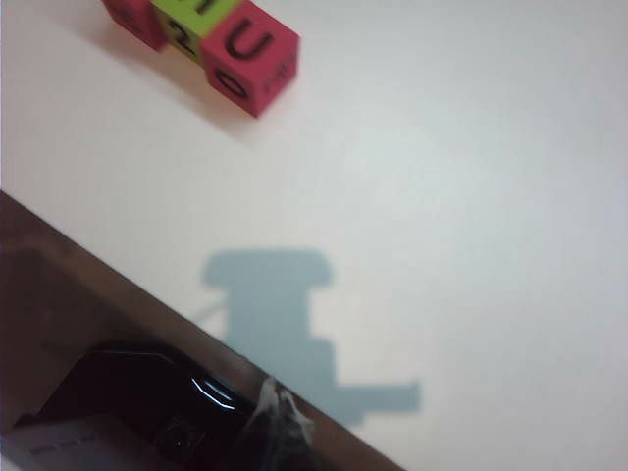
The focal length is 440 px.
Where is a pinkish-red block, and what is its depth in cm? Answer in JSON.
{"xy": [133, 15], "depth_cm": 32.8}
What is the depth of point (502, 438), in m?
0.308
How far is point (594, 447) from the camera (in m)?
0.309
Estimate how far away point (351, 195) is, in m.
0.342
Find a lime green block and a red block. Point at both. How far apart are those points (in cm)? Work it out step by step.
Lime green block: pixel (186, 20), depth ≈ 31.4 cm
Red block: pixel (249, 53), depth ≈ 30.9 cm
Offset in the image plane ≈ 5.1 cm
Depth offset = 31.4 - 30.9 = 0.5 cm
Distance = √(offset in the image plane² + depth offset²) = √(5.1² + 0.5²) = 5.1 cm
